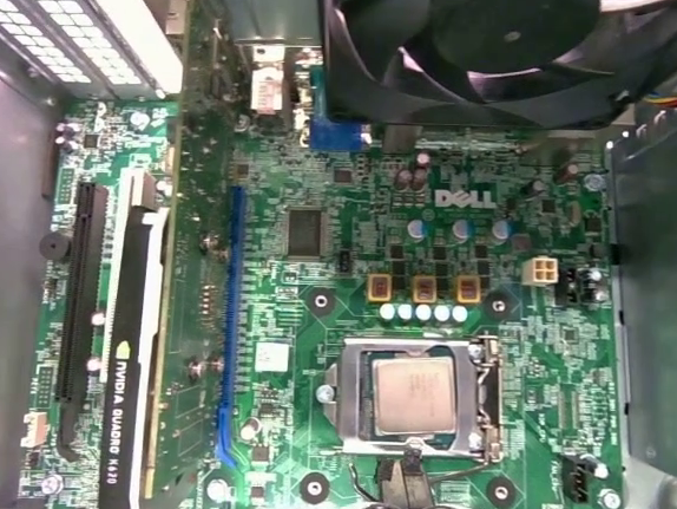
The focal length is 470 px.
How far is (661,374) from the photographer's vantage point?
0.585ft

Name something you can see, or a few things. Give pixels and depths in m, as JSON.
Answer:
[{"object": "graphics card", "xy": [130, 366], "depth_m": 0.124}, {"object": "cpu", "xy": [413, 395], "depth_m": 0.186}, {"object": "case fan", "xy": [478, 31], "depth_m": 0.107}, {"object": "motherboard", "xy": [322, 155], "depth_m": 0.206}]

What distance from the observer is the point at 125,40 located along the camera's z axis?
6.76 inches

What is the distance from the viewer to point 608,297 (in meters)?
0.197

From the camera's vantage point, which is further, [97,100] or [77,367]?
[97,100]

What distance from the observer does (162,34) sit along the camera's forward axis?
0.166 m

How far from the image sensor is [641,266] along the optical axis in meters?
0.193

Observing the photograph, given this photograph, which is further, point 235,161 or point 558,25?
point 235,161

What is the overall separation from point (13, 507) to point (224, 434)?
8.5cm

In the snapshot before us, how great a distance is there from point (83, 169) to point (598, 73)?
200 millimetres

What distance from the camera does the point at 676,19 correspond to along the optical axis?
11.9 centimetres

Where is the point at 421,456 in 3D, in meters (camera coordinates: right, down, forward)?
(0.033, 0.081, 0.184)

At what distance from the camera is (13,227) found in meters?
0.187

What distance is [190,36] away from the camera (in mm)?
141

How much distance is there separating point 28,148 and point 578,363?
0.247 m

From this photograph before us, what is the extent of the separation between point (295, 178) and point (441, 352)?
3.80 inches

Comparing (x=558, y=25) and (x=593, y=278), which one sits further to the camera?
(x=593, y=278)

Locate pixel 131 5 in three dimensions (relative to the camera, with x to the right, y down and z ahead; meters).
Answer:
(-0.066, -0.080, 0.152)
